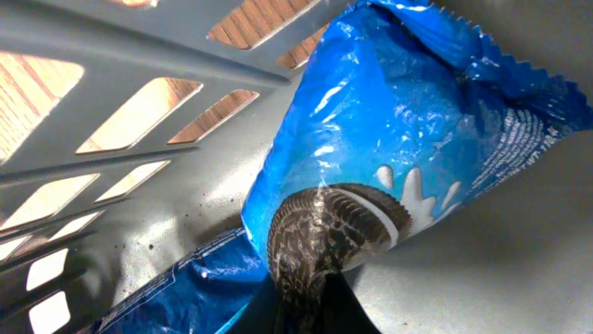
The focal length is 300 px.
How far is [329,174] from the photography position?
0.081 metres

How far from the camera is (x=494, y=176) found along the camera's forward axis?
87 millimetres

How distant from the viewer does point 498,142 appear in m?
0.082

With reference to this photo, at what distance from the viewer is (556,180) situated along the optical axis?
4.21 inches

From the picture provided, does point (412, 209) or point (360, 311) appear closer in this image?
point (360, 311)

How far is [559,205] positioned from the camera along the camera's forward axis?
109 millimetres

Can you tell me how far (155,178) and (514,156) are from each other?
0.509 ft

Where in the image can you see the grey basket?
(139, 56)

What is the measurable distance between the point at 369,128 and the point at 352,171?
0.040 ft

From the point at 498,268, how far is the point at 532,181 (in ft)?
0.123

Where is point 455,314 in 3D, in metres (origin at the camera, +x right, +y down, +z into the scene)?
(0.068, 0.063, 0.129)

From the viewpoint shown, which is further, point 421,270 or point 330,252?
point 421,270

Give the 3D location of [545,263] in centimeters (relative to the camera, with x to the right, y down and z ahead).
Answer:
(9.5, 3.7, 11.5)

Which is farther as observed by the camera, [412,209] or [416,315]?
[416,315]

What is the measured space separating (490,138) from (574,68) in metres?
0.048

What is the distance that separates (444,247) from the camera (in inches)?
4.88

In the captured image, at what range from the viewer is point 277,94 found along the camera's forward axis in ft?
0.421

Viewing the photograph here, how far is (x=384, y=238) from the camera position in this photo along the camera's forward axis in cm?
8.7
